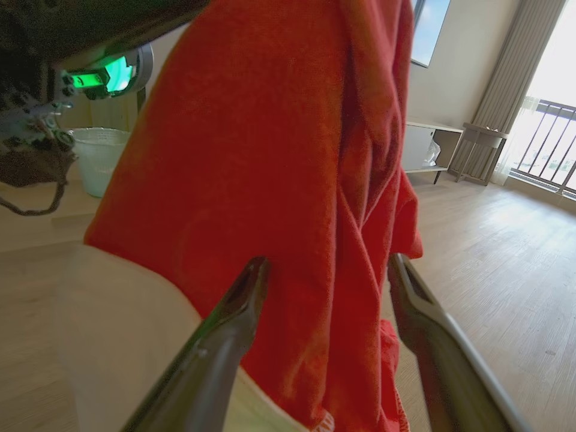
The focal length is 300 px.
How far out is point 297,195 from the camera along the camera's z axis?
0.330 ft

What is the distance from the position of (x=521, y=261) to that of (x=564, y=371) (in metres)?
0.753

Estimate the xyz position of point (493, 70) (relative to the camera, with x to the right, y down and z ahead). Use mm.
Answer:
(2081, -1486, 2755)

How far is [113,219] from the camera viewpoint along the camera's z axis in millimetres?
120

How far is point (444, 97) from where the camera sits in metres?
2.476

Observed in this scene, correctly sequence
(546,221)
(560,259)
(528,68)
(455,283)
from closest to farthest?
(455,283)
(560,259)
(546,221)
(528,68)

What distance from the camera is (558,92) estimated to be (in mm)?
2546

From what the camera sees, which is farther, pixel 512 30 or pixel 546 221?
pixel 512 30

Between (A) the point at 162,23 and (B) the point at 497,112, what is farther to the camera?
(B) the point at 497,112

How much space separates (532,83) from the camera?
98.81 inches

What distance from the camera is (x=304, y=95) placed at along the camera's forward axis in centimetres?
9.3

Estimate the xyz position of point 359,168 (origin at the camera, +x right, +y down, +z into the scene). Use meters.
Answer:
(0.024, -0.016, 0.100)

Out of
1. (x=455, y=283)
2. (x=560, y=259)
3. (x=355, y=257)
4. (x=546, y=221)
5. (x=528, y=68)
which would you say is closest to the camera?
(x=355, y=257)

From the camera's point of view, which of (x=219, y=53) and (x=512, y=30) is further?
(x=512, y=30)

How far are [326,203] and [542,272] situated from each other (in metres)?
1.805

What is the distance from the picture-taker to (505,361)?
807mm

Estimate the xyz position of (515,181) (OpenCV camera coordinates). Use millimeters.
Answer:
(2449, -373, 2923)

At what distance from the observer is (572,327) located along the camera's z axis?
98.8 cm

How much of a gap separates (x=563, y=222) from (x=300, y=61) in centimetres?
303.1

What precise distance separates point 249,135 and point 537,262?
1.924m

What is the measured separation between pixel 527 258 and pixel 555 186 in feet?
6.384

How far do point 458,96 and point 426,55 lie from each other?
2.992ft

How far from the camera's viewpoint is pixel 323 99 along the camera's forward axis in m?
0.093
